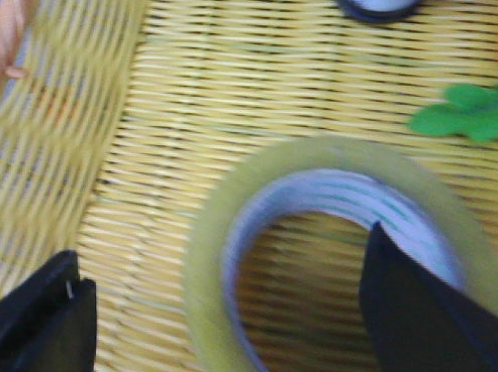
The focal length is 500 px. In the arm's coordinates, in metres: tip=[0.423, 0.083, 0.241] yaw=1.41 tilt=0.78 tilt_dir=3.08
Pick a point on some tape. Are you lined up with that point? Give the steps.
Tape: at (357, 180)
Spot straight below the gripper: (254, 322)
Gap right in the image ~ 0.045 m
Gap up in the image ~ 0.048 m
Image right, in the arm's axes = (cos(yaw), sin(yaw)) = (cos(1.41), sin(1.41)) = (0.160, 0.987)
Image up, in the arm's axes = (-sin(yaw), cos(yaw)) = (-0.987, 0.160)
Move = gap right * image right + gap up * image up = 0.045 * (0.160, 0.987) + 0.048 * (-0.987, 0.160) = (-0.040, 0.052) m
Goal = tip + move = (0.423, 0.083) + (-0.040, 0.052) = (0.383, 0.135) m
Distance to move = sqrt((-0.040)**2 + 0.052**2) = 0.066 m
Lined up (within 0.02 m)? 0.066 >= 0.02, so no
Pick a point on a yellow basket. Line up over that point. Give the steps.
Yellow basket: at (128, 78)
Spot straight below the gripper: (254, 322)
Gap right in the image ~ -0.063 m
Gap up in the image ~ 0.130 m
Image right, in the arm's axes = (cos(yaw), sin(yaw)) = (cos(1.41), sin(1.41)) = (0.160, 0.987)
Image up, in the arm's axes = (-sin(yaw), cos(yaw)) = (-0.987, 0.160)
Move = gap right * image right + gap up * image up = -0.063 * (0.160, 0.987) + 0.130 * (-0.987, 0.160) = (-0.138, -0.041) m
Goal = tip + move = (0.423, 0.083) + (-0.138, -0.041) = (0.285, 0.042) m
Distance to move = sqrt((-0.138)**2 + (-0.041)**2) = 0.144 m
Lined up before the move (within 0.02 m)? 0.144 >= 0.02, so no
